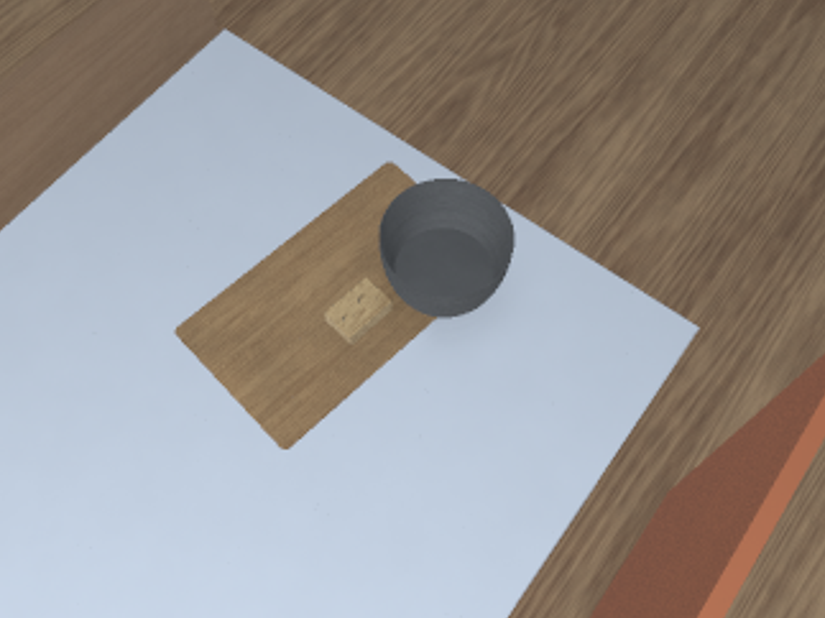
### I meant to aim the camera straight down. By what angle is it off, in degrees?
About 25 deg

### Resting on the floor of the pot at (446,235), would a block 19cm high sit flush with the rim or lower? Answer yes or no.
No

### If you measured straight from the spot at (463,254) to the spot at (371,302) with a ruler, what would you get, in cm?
About 15cm

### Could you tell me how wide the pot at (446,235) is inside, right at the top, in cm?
About 17cm

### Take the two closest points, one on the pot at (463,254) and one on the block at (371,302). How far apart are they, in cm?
About 1cm

